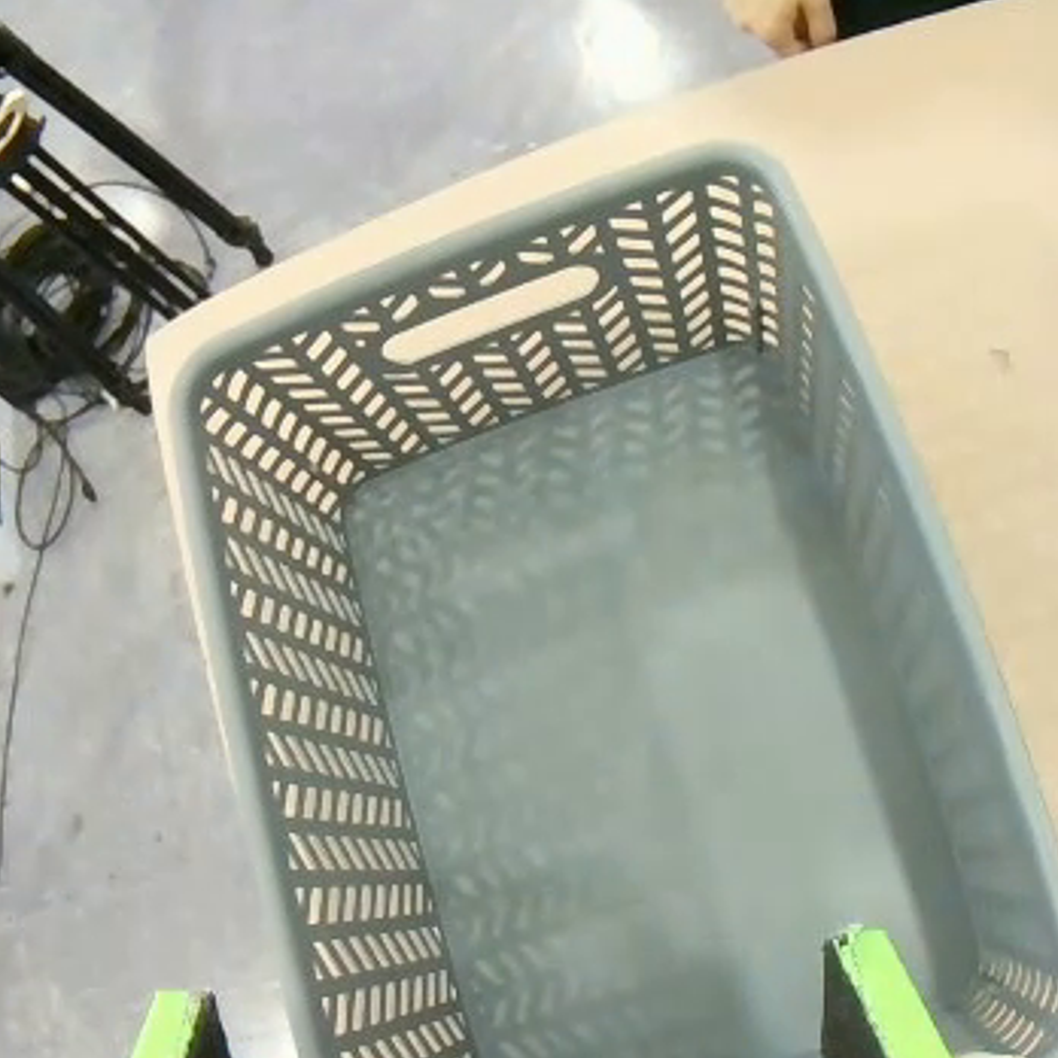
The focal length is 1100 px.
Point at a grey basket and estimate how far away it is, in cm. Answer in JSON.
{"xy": [612, 700], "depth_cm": 43.2}
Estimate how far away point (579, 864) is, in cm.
42.3
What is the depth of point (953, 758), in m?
0.341
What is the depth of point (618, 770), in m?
0.426
